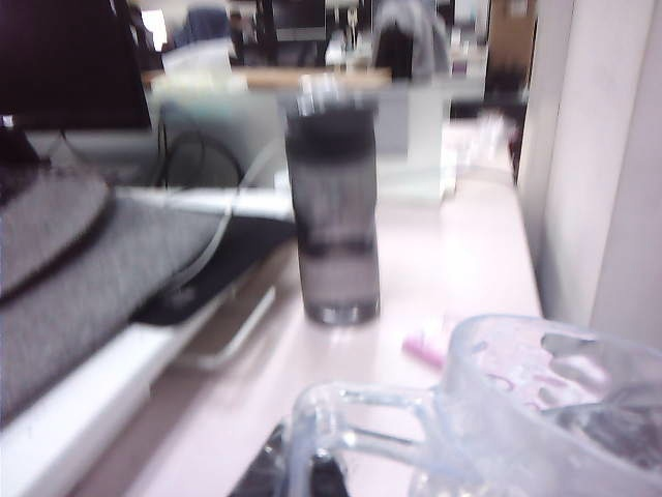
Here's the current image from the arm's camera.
Input: I'd like the distance from the camera to the point at (350, 111). Give it in inches. Round it. Number only.
Output: 13
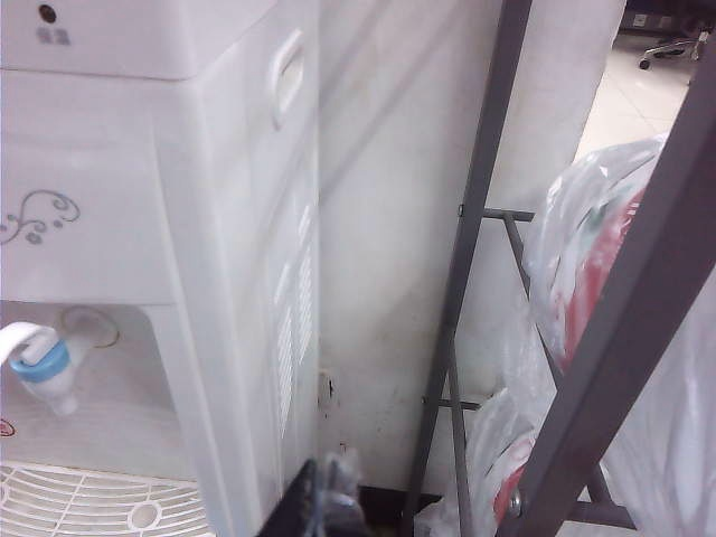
Input: I'd like the distance from the camera to the point at (75, 170). Give it in inches. Round it. Number only.
Output: 8
